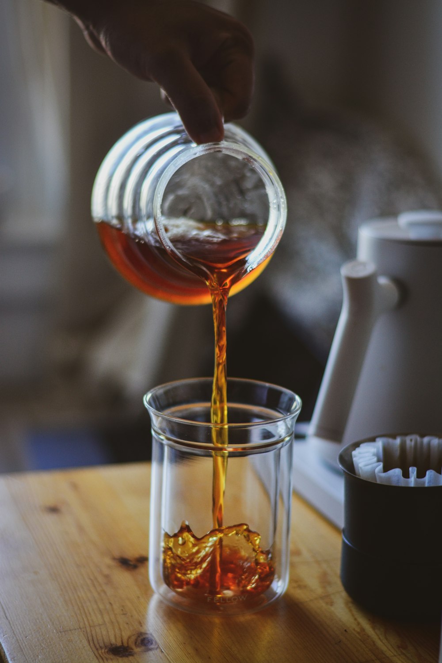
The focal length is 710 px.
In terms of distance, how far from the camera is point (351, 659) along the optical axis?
1.70ft

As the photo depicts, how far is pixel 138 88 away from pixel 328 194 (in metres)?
1.21

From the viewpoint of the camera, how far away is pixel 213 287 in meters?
0.62

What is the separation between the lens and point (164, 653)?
0.52 m

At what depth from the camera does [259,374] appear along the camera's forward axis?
6.04 ft

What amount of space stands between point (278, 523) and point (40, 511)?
0.28 metres

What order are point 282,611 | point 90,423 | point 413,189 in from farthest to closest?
point 90,423 → point 413,189 → point 282,611

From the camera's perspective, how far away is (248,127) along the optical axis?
2.42 m

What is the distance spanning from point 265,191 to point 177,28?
0.60 ft

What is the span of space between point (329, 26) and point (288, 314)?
877 mm

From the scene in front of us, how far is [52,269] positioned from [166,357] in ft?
2.89

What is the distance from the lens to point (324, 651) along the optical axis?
0.53 m

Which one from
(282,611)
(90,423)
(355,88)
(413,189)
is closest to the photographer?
(282,611)

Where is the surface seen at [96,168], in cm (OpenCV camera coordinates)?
(-49, -64, 277)

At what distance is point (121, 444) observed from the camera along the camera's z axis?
2109 millimetres

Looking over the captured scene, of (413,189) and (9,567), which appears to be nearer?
(9,567)

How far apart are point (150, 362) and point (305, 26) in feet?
3.70

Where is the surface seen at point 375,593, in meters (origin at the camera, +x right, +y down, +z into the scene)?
(0.12, 0.21, 0.56)

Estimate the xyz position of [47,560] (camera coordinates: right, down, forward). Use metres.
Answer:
(-0.16, 0.21, 0.65)

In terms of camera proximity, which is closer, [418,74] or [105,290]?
[418,74]

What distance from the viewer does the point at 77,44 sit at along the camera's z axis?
263 centimetres

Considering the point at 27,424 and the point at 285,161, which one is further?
the point at 27,424

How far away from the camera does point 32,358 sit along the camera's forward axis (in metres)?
2.79
